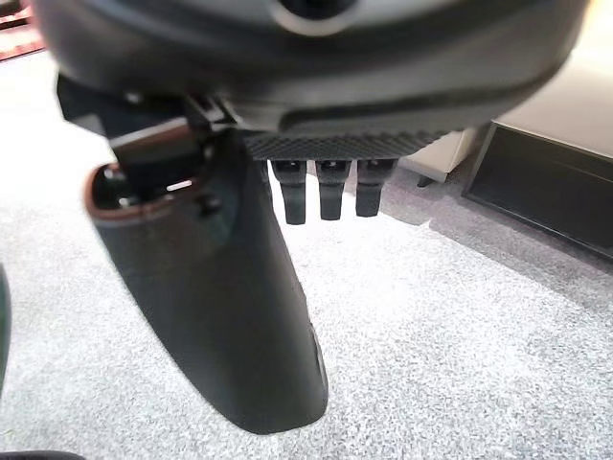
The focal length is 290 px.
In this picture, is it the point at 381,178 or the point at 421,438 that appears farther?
the point at 421,438

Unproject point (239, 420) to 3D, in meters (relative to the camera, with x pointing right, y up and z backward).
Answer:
(-0.020, -0.056, -0.092)

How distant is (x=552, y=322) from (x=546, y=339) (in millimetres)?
38

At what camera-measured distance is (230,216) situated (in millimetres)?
60

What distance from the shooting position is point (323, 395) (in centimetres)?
10.5

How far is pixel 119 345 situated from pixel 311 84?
591 mm

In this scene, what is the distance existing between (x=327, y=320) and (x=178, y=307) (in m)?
0.450

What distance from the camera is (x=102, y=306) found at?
1.856 ft

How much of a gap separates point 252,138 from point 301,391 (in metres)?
0.078

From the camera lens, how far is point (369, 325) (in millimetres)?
481

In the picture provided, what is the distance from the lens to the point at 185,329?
0.225 feet

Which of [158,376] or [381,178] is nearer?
[381,178]

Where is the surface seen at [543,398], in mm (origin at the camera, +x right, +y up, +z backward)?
(314, -207, -382)

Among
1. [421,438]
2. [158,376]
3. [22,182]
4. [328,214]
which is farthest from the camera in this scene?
[22,182]

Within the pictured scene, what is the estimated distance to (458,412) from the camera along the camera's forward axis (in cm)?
38.0

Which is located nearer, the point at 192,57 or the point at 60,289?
the point at 192,57

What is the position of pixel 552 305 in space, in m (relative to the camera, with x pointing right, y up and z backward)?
(0.405, -0.105, -0.478)

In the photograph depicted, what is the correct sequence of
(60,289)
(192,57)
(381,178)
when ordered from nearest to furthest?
(192,57) → (381,178) → (60,289)

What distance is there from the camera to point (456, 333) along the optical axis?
1.495ft

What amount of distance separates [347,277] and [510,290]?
279 millimetres

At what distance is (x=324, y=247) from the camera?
62.1 cm

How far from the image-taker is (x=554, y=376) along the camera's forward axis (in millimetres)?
400

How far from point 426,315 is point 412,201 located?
0.329 meters
